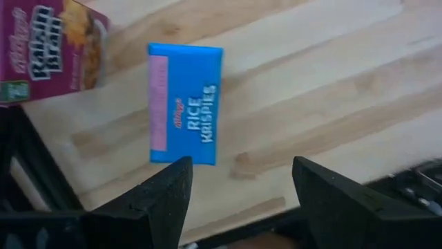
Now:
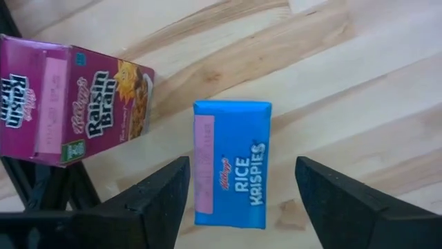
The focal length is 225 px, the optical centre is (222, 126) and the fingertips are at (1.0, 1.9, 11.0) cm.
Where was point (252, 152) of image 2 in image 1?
[204, 92]
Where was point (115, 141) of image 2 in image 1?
[66, 89]
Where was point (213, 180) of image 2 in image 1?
[167, 118]
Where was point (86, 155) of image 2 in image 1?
[32, 99]
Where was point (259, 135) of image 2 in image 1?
[210, 77]
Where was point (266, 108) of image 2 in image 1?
[218, 53]
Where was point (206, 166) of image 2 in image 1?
[160, 105]
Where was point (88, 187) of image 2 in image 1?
[36, 141]
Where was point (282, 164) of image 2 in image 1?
[237, 119]
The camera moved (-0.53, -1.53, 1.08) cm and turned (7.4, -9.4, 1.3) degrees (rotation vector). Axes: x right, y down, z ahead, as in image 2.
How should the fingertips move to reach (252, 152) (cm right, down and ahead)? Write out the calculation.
Match in image 1: (204, 92)
Lens distortion: small
With the camera's turn undone = (204, 92) rotated by (-7.4, 9.4, -1.3) degrees = (241, 121)
Shift in y = 121 - 152 = -31 px
Pixels from centre = 121 - 126 = -5 px
Depth = (focal length * move down - pixels from centre * move ahead) / shift = (225 * (-1.53) - (-5) * 1.08) / (-31) = (-344.25 - (-5.4)) / (-31) = -338.85 / (-31) = 10.9 cm
Right of the camera = (x - centre x) * depth / focal length = (252 - 222) * 10.9 / 225 = 1.5 cm
Down from the camera = (y - centre y) * depth / focal length = (152 - 126) * 10.9 / 225 = 1.3 cm
Offset = (right, down, depth) - fingertips = (1.5, 1.3, 10.9) - (1.0, 1.9, 11.0) = (0.5, -0.6, -0.1) cm
Between the fingers? yes
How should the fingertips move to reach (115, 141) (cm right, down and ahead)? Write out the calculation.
Match in image 1: (66, 89)
Lens distortion: small
With the camera's turn undone = (66, 89) rotated by (-7.4, 9.4, -1.3) degrees = (116, 123)
Shift in y = 123 - 141 = -18 px
Pixels from centre = 123 - 126 = -3 px
Depth = (focal length * move down - pixels from centre * move ahead) / shift = (225 * (-1.53) - (-3) * 1.08) / (-18) = (-344.25 - (-3.24)) / (-18) = -341.01 / (-18) = 18.9 cm
Right of the camera = (x - centre x) * depth / focal length = (115 - 222) * 18.9 / 225 = -9.0 cm
Down from the camera = (y - centre y) * depth / focal length = (141 - 126) * 18.9 / 225 = 1.3 cm
Offset = (right, down, depth) - fingertips = (-9.0, 1.3, 18.9) - (1.0, 1.9, 11.0) = (-10.0, -0.6, 7.9) cm
Between the fingers? no
